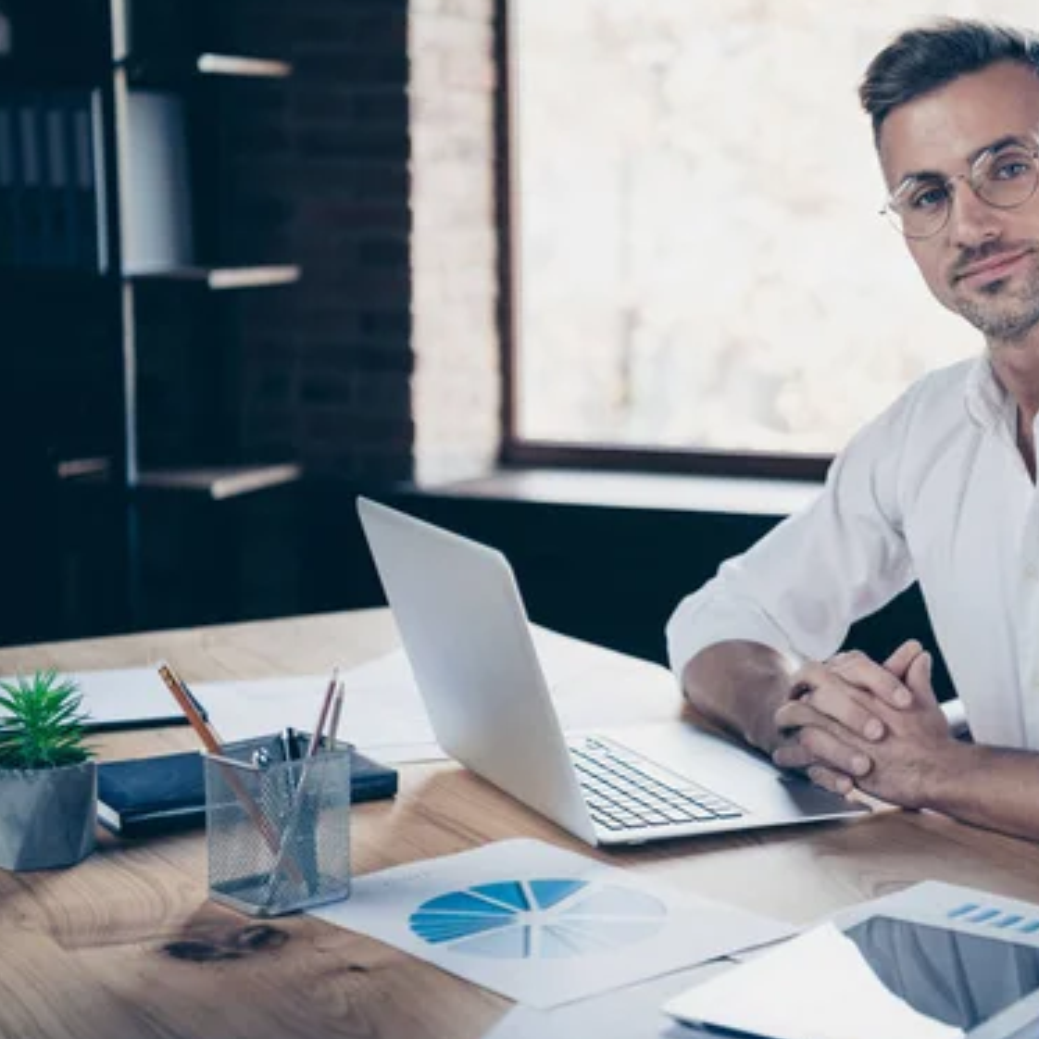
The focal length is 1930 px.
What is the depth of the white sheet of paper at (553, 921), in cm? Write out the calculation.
Opposite edges: (311, 912), (792, 930)
True span across the line of sight: about 34.4 cm
Apparent span = sqrt((792 - 311)^2 + (930 - 912)^2) = 481 px
Distance = focal length * true span / apparent span = 1930 * 34.4 / 481 = 138.0 cm
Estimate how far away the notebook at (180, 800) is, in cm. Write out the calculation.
Opposite edges: (96, 809), (396, 770)
True span across the line of sight: about 26.0 cm
Apparent span = sqrt((396 - 96)^2 + (809 - 770)^2) = 303 px
Distance = focal length * true span / apparent span = 1930 * 26.0 / 303 = 165.6 cm
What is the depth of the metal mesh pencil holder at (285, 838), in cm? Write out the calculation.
Opposite edges: (276, 735), (276, 916)
True span across the line of sight: about 13.4 cm
Apparent span = 916 - 735 = 181 px
Distance = focal length * true span / apparent span = 1930 * 13.4 / 181 = 142.9 cm
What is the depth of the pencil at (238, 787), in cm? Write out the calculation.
Opposite edges: (162, 662), (300, 882)
True span across the line of sight: about 19.2 cm
Apparent span = sqrt((300 - 162)^2 + (882 - 662)^2) = 260 px
Distance = focal length * true span / apparent span = 1930 * 19.2 / 260 = 142.5 cm
